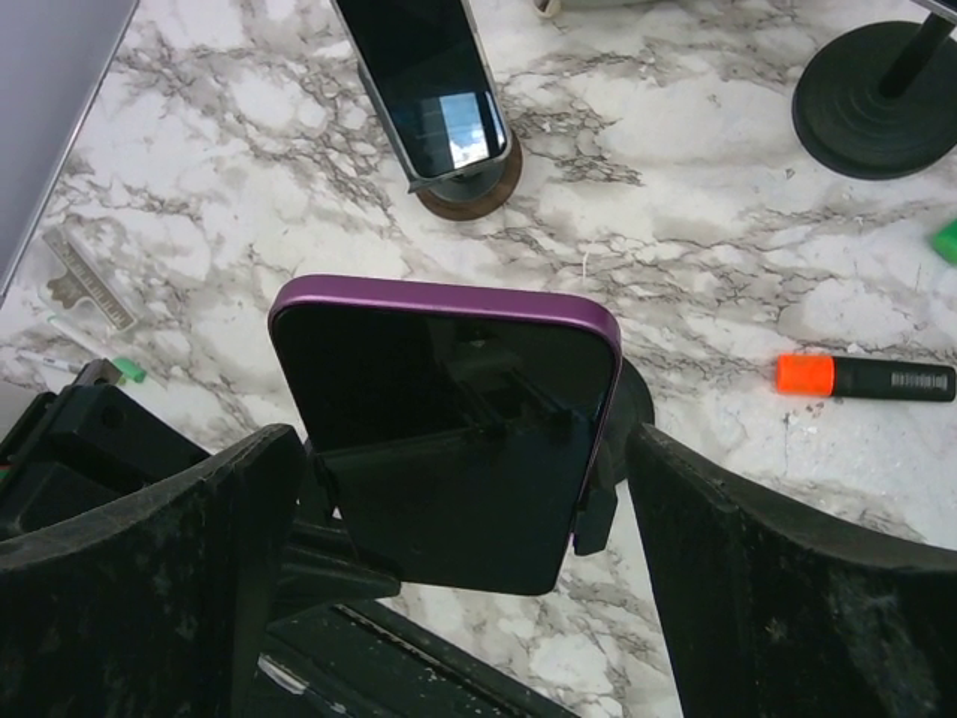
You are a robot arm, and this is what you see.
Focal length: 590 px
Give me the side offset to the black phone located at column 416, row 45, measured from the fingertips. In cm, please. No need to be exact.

Around 3 cm left.

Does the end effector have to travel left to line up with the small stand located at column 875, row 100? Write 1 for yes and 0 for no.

0

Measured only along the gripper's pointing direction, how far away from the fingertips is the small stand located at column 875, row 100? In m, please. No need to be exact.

That'd be 0.31 m.

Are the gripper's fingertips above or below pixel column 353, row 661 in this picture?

The gripper's fingertips appear above pixel column 353, row 661 in the picture.

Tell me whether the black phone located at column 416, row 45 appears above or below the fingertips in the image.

In the image, the black phone located at column 416, row 45 is above the fingertips.

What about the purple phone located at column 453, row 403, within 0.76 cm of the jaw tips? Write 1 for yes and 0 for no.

0

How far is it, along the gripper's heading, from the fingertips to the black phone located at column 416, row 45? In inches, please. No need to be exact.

That'd be 12 in.

